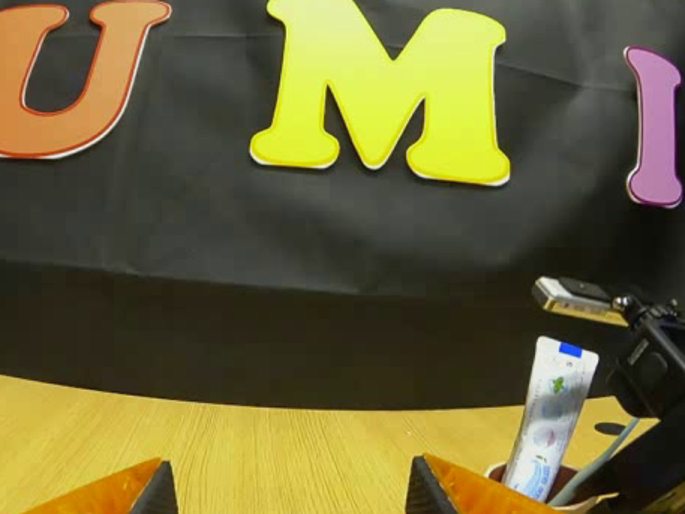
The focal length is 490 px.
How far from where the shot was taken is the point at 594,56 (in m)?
0.634

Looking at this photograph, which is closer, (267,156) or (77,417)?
(77,417)

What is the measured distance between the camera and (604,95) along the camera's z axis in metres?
0.628

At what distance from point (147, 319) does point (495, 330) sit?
0.452 metres

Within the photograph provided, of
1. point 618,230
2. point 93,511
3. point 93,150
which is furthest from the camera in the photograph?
point 618,230

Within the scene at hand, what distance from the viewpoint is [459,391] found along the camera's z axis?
0.629 m

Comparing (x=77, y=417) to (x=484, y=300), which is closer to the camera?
(x=77, y=417)

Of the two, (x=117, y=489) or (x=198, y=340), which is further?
(x=198, y=340)

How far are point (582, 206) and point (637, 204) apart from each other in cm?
10.9

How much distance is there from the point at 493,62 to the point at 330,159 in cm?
29.9

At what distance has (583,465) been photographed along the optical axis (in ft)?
1.412

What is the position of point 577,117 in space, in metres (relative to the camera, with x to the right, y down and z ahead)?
(0.353, -0.234, 0.625)

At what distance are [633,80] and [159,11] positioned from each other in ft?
2.385

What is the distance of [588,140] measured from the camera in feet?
2.049

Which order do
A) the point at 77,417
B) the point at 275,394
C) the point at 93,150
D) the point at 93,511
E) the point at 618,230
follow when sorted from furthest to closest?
1. the point at 618,230
2. the point at 275,394
3. the point at 93,150
4. the point at 77,417
5. the point at 93,511

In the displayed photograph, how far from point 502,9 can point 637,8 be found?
308 mm

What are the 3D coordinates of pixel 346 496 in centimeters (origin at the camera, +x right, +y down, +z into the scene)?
(0.8, 22.8, 35.7)

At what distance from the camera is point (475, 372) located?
0.632 metres

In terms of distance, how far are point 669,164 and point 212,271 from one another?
2.315 ft

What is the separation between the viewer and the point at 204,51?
54.9 centimetres

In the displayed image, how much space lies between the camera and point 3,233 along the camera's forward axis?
0.472m

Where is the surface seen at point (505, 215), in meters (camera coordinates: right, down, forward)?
(0.219, -0.064, 0.613)

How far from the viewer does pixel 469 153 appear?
23.83 inches
